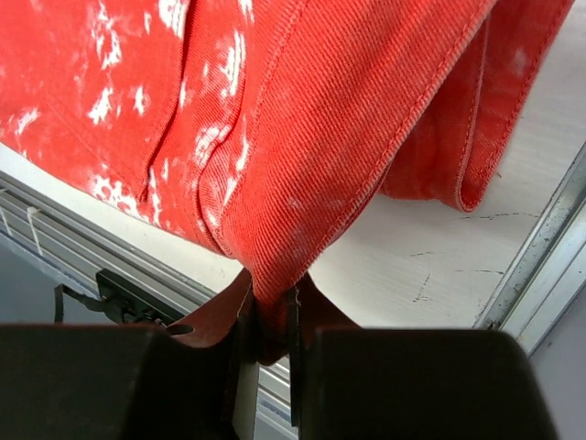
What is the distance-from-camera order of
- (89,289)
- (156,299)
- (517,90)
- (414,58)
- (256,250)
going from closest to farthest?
(414,58), (256,250), (517,90), (156,299), (89,289)

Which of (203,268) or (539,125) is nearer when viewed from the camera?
(539,125)

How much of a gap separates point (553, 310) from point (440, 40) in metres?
0.17

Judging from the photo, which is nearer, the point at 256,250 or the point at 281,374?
the point at 256,250

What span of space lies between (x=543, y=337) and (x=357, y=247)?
0.364 feet

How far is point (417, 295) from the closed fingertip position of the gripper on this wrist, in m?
0.10

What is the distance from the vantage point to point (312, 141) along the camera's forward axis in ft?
0.27

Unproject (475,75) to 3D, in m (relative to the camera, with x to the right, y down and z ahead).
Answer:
(0.069, -0.056, 0.128)

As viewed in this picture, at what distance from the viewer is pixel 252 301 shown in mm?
101

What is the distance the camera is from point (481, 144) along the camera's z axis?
0.451 ft

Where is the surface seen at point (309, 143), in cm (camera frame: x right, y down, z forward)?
(0.5, -2.0, 8.3)

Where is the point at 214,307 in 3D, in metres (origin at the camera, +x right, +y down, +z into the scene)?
(-0.019, 0.020, 0.091)

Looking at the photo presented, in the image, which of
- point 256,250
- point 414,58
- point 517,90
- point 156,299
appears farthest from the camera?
point 156,299

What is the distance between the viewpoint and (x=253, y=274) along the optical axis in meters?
0.10

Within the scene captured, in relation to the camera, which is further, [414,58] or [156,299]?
[156,299]

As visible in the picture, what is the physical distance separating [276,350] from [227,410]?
1.77 inches

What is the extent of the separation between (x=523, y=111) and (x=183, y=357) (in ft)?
0.54

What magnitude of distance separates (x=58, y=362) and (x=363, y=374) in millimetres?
26

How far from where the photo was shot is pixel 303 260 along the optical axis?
3.85 inches

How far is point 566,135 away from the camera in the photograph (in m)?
0.14

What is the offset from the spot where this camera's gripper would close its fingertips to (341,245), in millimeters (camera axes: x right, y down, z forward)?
(39, -7, 68)

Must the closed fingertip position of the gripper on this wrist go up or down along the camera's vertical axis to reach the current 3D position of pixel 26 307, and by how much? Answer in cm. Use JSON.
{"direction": "down", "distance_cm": 10.9}

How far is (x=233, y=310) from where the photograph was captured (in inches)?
3.48

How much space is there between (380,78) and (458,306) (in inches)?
6.27

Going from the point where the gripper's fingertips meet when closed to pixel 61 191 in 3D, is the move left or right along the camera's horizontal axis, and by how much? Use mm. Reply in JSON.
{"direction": "left", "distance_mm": 225}

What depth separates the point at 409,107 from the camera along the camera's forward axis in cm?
8.1

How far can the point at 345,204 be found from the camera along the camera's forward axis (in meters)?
0.09
